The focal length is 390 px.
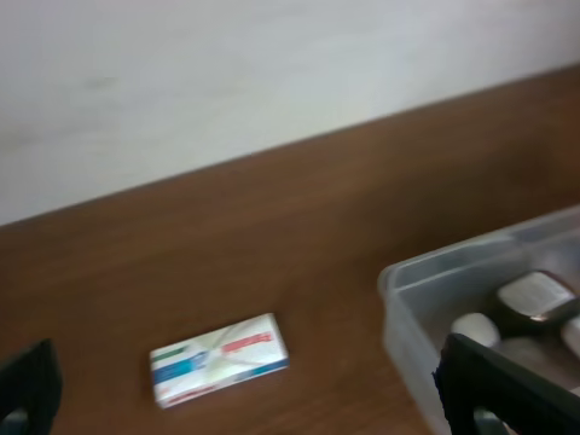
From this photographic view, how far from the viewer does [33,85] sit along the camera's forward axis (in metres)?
0.451

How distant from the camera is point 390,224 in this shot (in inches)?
20.11

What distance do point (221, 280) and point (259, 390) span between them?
138mm

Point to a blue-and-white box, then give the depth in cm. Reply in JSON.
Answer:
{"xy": [219, 360], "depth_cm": 36.3}

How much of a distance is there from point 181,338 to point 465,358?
370 mm

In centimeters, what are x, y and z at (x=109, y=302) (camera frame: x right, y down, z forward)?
(-21.4, 10.1, 44.6)

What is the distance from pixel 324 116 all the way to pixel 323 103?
0.025 meters

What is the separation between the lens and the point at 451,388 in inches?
3.69

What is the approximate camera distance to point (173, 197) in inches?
22.46

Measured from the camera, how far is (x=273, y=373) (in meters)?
0.380

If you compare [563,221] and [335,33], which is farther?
[335,33]

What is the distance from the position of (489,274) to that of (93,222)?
19.73 inches

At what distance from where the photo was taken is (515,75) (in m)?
0.735

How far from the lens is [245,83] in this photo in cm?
55.4

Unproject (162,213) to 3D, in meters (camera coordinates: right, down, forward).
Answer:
(-0.184, -0.006, 0.549)

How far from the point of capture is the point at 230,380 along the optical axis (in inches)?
14.17

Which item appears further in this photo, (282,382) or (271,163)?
(271,163)
